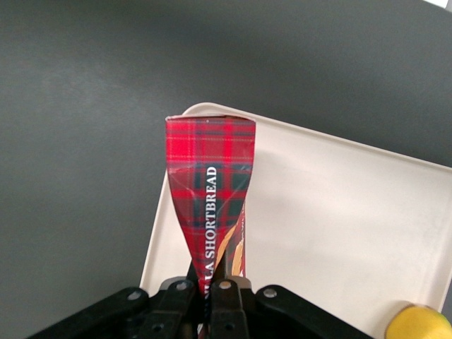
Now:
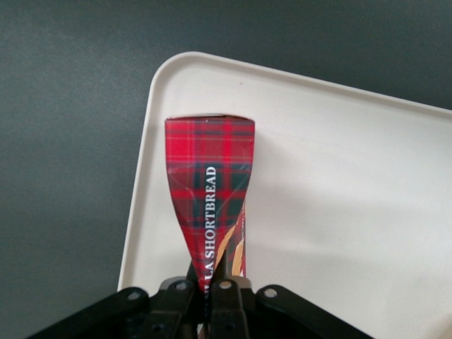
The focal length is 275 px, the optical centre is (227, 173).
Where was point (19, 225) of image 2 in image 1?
[73, 221]
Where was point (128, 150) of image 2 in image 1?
[157, 170]
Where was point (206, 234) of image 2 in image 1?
moved
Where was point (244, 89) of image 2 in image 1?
hidden
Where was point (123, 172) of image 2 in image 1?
[152, 186]
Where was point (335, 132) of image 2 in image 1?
[309, 164]
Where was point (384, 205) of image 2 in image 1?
[343, 218]
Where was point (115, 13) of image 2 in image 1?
[154, 72]
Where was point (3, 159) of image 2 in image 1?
[66, 173]
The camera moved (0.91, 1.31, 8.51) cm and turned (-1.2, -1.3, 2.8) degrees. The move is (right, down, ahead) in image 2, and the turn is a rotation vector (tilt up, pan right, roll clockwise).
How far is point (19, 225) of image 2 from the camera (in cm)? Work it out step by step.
Same point in image 1: (73, 221)
Lens distortion: small
With the camera's turn undone = (73, 221) rotated by (1.2, 1.3, -2.8) degrees = (84, 222)
Shift in x = 84 - 19 = 65 px
Pixels from centre = 84 - 227 = -143 px
Depth = (focal length * move right - pixels from centre * move ahead) / shift = (275 * 0.91 - (-143) * 8.51) / 65 = (250.25 - (-1216.93)) / 65 = 1467.18 / 65 = 22.6 cm
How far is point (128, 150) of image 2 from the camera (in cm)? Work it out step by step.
Same point in image 1: (157, 170)
Lens distortion: small
With the camera's turn undone = (157, 170) rotated by (1.2, 1.3, -2.8) degrees = (163, 168)
Shift in x = 163 - 128 = 35 px
Pixels from centre = 163 - 227 = -64 px
Depth = (focal length * move right - pixels from centre * move ahead) / shift = (275 * 0.91 - (-64) * 8.51) / 35 = (250.25 - (-544.64)) / 35 = 794.89 / 35 = 22.7 cm
